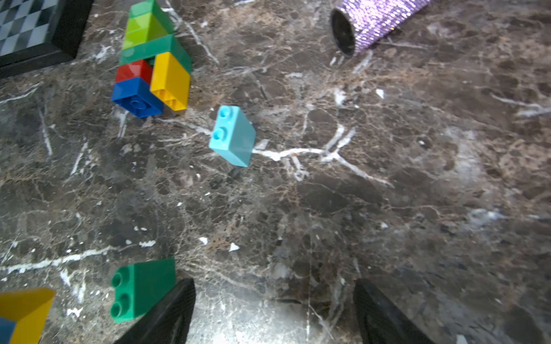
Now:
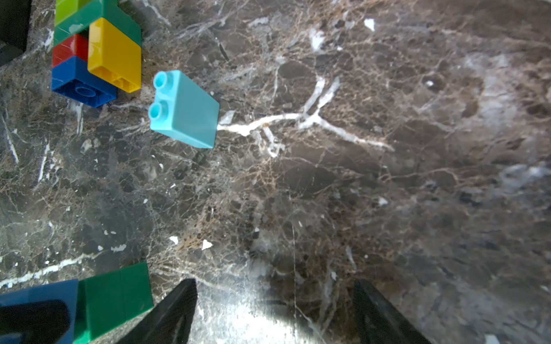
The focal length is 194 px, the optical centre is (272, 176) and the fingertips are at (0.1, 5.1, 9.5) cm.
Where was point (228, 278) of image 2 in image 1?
[251, 277]
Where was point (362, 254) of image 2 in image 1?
[366, 265]
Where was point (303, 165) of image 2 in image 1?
[323, 190]
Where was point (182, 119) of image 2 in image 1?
[235, 143]
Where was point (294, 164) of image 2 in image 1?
[315, 189]
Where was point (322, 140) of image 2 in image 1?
[339, 173]
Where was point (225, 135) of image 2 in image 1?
[259, 158]
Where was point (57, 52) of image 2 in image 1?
[122, 71]
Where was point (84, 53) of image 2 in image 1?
[148, 76]
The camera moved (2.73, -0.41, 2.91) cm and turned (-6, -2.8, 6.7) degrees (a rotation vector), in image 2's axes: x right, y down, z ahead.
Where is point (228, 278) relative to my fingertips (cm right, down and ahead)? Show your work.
In image 1: (251, 277)
Lens distortion: small
Corrected for the turn = (251, 277) rotated by (6, 2.8, -6.7) degrees = (271, 253)
Disparity in x = 271 − 228 = 43 px
Pixels from centre = 271 − 272 = -1 px
Depth = (focal length × move right − pixels from centre × move ahead) / disparity = (194 × 2.73 − (-1) × 2.91) / 43 = (529.62 − (-2.91)) / 43 = 532.53 / 43 = 12.4 cm
Right of the camera ≈ -2.8 cm
Down from the camera ≈ 6.1 cm
Offset = (right, down, depth) − fingertips = (-2.8, 6.1, 12.4) − (0.1, 5.1, 9.5) = (-2.9, 1.0, 2.9) cm
Between the fingers? no
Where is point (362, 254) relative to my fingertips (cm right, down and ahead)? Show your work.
In image 1: (366, 265)
Lens distortion: small
Corrected for the turn = (366, 265) rotated by (6, 2.8, -6.7) degrees = (383, 232)
Disparity in y = 232 − 254 = -22 px
Pixels from centre = 232 − 176 = 56 px
Depth = (focal length × move down − pixels from centre × move ahead) / disparity = (194 × (-0.41) − 56 × 2.91) / (-22) = (-79.54 − 162.96) / (-22) = -242.5 / (-22) = 11.0 cm
Right of the camera ≈ 5.1 cm
Down from the camera ≈ 4.1 cm
Offset = (right, down, depth) − fingertips = (5.1, 4.1, 11.0) − (0.1, 5.1, 9.5) = (5.0, -1.0, 1.5) cm
Between the fingers? no
